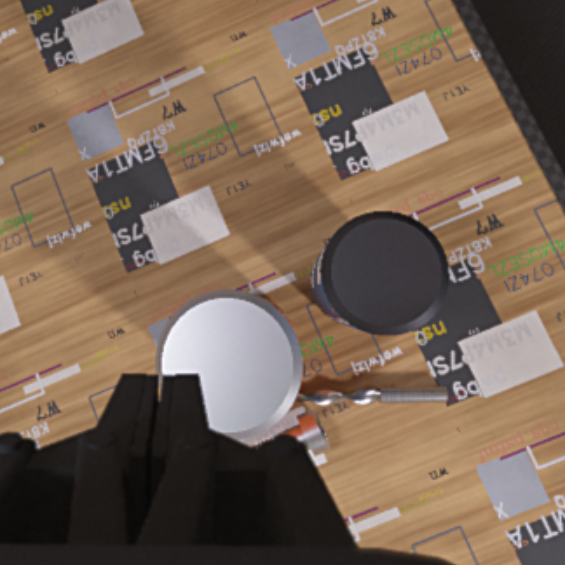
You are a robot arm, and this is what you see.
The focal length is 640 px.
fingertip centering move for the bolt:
7.0 cm to the right / 11.5 cm down
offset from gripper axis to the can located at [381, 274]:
8.4 cm to the right / 0.0 cm up
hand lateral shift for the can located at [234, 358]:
2.4 cm to the right
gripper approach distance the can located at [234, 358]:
13.3 cm
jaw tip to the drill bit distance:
26.9 cm
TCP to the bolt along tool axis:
20.7 cm
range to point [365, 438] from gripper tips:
27.9 cm
